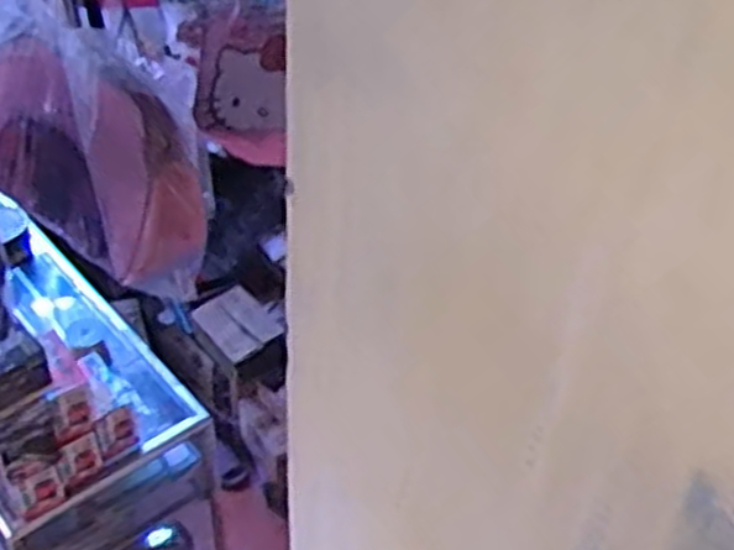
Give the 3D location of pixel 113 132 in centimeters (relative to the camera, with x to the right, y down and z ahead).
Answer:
(-32.3, -18.1, 120.8)

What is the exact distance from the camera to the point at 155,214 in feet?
4.20

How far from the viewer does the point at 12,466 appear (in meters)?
1.77

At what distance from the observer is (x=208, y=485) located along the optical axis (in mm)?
2288

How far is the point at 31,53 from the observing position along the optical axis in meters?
1.29

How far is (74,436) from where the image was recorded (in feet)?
6.28

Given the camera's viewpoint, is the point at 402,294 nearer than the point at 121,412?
Yes

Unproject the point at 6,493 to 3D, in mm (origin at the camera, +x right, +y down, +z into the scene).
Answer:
(-690, 419, 1827)

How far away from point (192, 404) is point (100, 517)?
31.6 cm

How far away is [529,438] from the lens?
34.9 cm

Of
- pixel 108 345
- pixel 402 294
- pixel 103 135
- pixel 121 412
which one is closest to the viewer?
pixel 402 294

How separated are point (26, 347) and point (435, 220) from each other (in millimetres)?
1374

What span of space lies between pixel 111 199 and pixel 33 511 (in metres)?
0.92

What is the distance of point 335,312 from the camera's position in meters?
0.42

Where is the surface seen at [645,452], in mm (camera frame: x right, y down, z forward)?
(88, 56, 301)

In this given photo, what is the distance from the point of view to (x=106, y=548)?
2.14 metres

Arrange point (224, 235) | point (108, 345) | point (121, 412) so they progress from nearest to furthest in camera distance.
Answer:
point (121, 412) → point (108, 345) → point (224, 235)

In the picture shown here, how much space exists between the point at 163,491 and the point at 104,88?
4.077 feet

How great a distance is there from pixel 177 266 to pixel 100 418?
2.523 feet

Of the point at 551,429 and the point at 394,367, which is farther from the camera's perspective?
the point at 394,367

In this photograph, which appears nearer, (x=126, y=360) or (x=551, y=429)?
(x=551, y=429)

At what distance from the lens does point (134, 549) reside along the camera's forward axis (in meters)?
2.38
